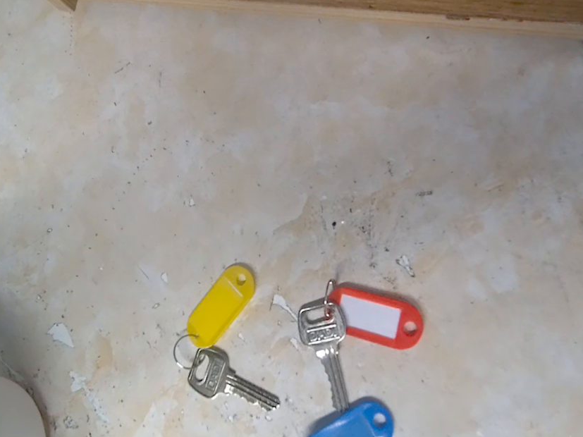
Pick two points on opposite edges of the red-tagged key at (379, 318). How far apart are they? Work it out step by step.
Actual size ≈ 3.9 cm
Edges: (342, 308), (423, 330)
Apparent size = √((423 − 342)² + (330 − 308)²) = 84 px
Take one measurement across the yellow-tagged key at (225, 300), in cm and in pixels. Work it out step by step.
Actual size ≈ 4.9 cm
Edges: (193, 343), (249, 269)
Apparent size = √((249 − 193)² + (343 − 269)²) = 93 px
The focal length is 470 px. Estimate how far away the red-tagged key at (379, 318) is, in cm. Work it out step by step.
Depth = focal length × actual size / apparent size = 470 × 3.9 / 84 = 21.8 cm
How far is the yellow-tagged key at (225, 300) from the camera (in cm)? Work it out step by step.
Depth = focal length × actual size / apparent size = 470 × 4.9 / 93 = 24.8 cm
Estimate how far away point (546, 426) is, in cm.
21.0
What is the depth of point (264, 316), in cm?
25.5
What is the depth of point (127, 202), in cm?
28.8
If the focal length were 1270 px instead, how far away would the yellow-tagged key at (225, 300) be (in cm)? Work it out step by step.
Depth = focal length × actual size / apparent size = 1270 × 4.9 / 93 = 66.9 cm
